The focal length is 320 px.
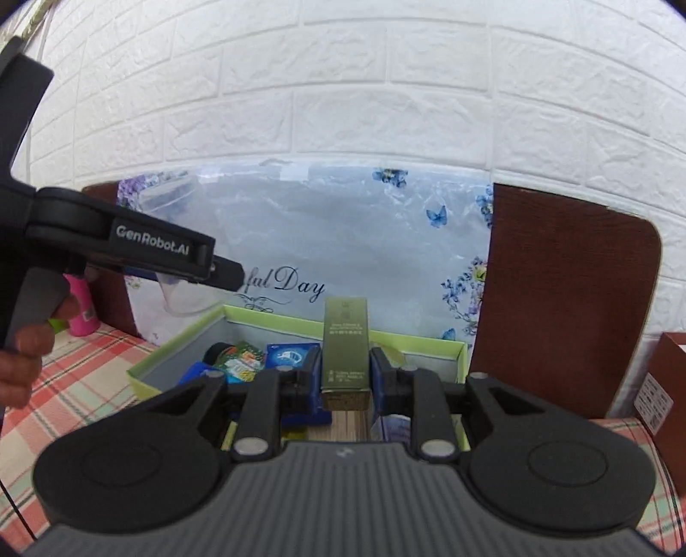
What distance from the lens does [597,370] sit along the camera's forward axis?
25.8 centimetres

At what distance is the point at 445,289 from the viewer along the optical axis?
284mm

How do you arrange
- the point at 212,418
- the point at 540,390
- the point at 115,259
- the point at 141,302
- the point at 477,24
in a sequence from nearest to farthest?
1. the point at 212,418
2. the point at 115,259
3. the point at 477,24
4. the point at 540,390
5. the point at 141,302

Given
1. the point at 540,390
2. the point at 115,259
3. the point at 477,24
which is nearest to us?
the point at 115,259

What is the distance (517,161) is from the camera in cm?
25.3

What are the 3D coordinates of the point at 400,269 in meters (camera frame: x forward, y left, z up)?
(0.291, -0.053, 0.008)

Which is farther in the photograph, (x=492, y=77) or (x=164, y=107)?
(x=164, y=107)

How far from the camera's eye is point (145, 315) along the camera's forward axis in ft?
1.372

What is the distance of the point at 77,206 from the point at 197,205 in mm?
264

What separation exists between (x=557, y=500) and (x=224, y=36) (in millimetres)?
452

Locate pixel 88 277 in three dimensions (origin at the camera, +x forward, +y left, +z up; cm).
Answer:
(45.3, 47.6, 0.1)

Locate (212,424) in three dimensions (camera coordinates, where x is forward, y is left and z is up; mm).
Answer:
(69, 33, -37)

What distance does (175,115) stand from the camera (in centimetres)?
33.4

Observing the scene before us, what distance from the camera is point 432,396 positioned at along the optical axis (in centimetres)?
7.9

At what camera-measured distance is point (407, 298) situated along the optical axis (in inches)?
11.69

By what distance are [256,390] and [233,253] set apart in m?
0.278

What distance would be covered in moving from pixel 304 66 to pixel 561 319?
366 millimetres

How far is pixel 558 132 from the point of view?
0.757 feet

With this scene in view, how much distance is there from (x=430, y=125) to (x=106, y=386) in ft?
1.581

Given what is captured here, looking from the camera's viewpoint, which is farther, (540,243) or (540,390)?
(540,390)

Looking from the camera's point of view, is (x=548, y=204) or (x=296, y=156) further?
(x=296, y=156)

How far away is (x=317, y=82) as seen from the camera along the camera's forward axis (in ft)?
0.920

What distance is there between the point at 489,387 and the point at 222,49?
1.366ft
